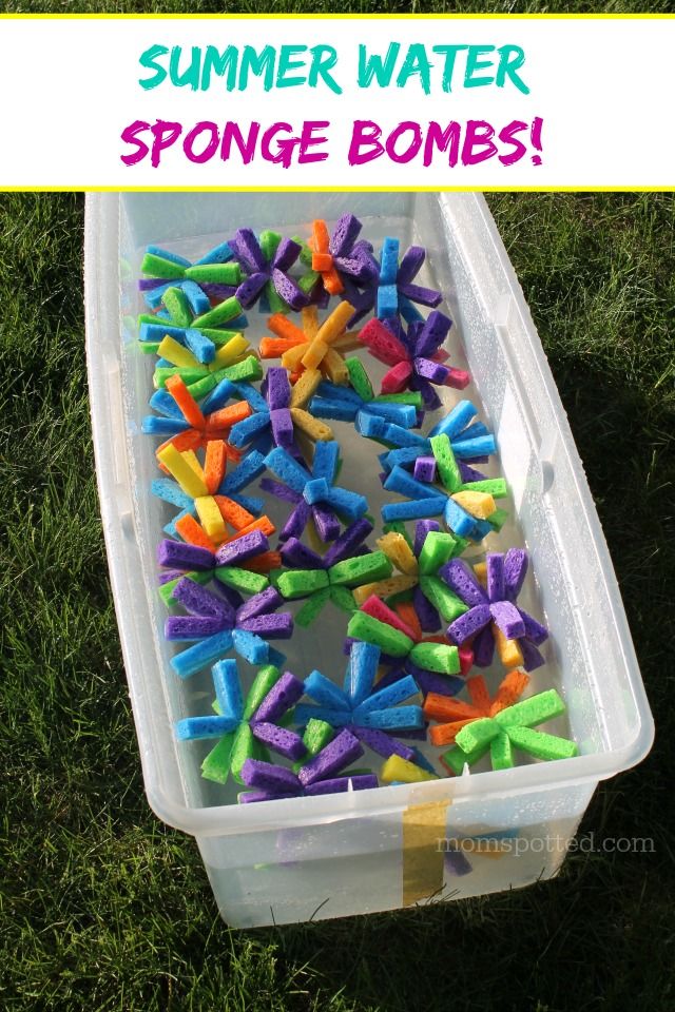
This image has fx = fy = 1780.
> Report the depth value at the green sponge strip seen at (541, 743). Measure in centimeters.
It's about 156.1 centimeters away.
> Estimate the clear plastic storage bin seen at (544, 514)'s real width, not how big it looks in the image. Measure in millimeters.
Something like 435 millimeters.
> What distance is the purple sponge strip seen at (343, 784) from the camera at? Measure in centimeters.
It's about 151.5 centimeters away.
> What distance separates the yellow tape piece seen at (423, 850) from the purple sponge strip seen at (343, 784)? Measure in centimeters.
That's roughly 8.7 centimeters.
